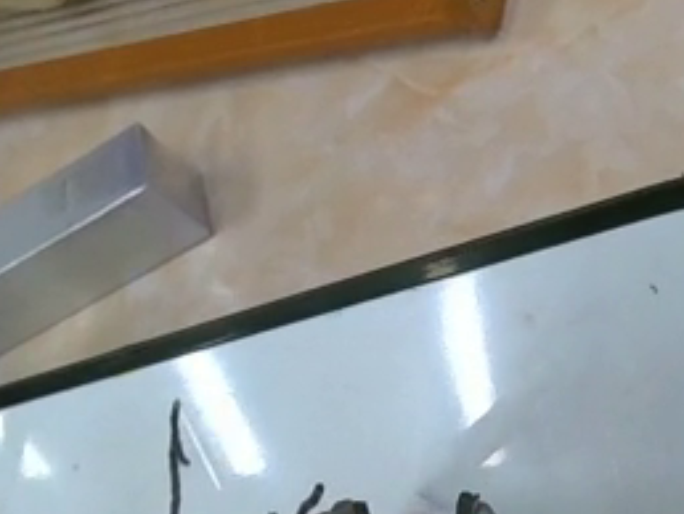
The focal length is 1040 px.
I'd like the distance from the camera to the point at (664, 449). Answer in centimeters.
around 19.5 centimeters
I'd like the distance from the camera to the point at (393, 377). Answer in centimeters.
around 21.6 centimeters
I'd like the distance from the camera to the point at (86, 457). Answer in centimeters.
around 25.2 centimeters
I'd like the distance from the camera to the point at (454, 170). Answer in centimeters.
around 41.3 centimeters
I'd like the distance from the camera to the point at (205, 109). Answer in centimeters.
around 50.6 centimeters
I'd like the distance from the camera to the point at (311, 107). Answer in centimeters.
around 47.0 centimeters
